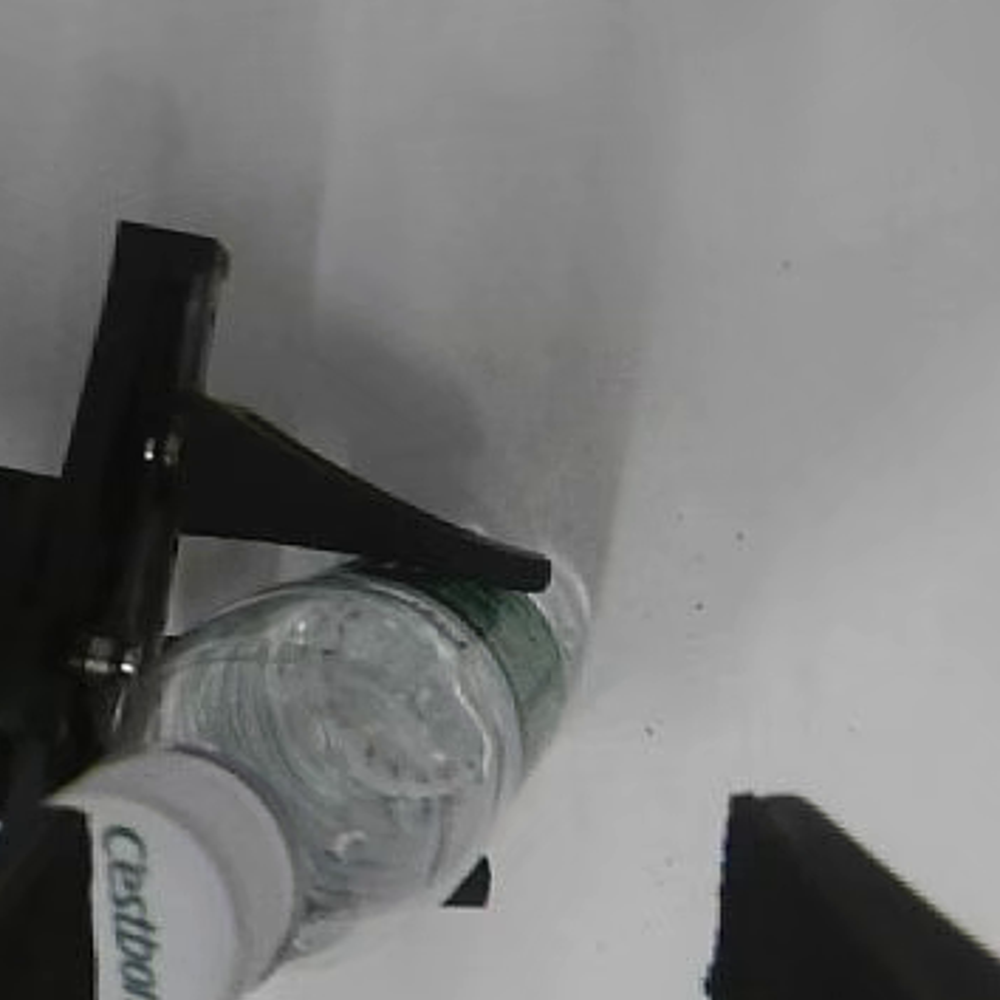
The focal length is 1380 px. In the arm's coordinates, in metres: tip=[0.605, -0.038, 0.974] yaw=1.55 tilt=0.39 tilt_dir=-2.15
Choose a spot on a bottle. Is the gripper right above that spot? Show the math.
Bottle: pixel (331, 747)
Going straight down, the gripper lands at: (684, 549)
Error right in the picture ≈ -0.036 m
Error up in the picture ≈ -0.013 m
Picture right, in the arm's axes = (cos(yaw), sin(yaw)) = (cos(1.55), sin(1.55)) = (0.021, 1.000)
Picture up, in the arm's axes = (-sin(yaw), cos(yaw)) = (-1.000, 0.021)
Move = error right * picture right + error up * picture up = -0.036 * (0.021, 1.000) + (-0.013) * (-1.000, 0.021) = (0.012, -0.036) m
Target = tip + move = (0.605, -0.038) + (0.012, -0.036) = (0.617, -0.074) m
Length of the move = sqrt(0.012^2 + (-0.036)^2) = 0.038 m
Lined up (within 0.02 m)? 0.038 >= 0.02, so no
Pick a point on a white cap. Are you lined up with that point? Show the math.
White cap: pixel (193, 902)
Going straight down, the gripper lands at: (684, 549)
Error right in the picture ≈ -0.028 m
Error up in the picture ≈ -0.011 m
Picture right, in the arm's axes = (cos(yaw), sin(yaw)) = (cos(1.55), sin(1.55)) = (0.021, 1.000)
Picture up, in the arm's axes = (-sin(yaw), cos(yaw)) = (-1.000, 0.021)
Move = error right * picture right + error up * picture up = -0.028 * (0.021, 1.000) + (-0.011) * (-1.000, 0.021) = (0.010, -0.028) m
Target = tip + move = (0.605, -0.038) + (0.010, -0.028) = (0.615, -0.066) m
Length of the move = sqrt(0.010^2 + (-0.028)^2) = 0.030 m
Lined up (within 0.02 m)? 0.030 >= 0.02, so no
